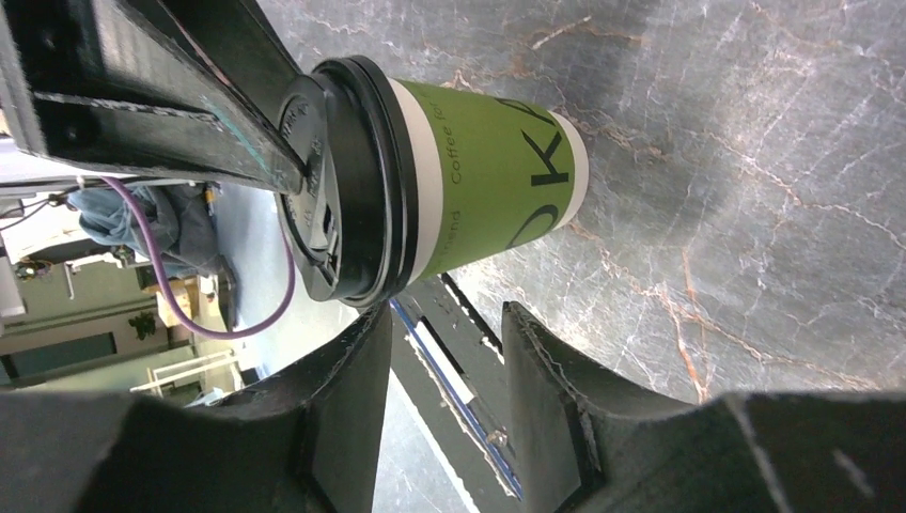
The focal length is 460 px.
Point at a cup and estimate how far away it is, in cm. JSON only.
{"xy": [444, 170], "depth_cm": 14.8}
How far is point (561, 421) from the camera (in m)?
0.067
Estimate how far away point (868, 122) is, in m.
0.135
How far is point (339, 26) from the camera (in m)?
0.366
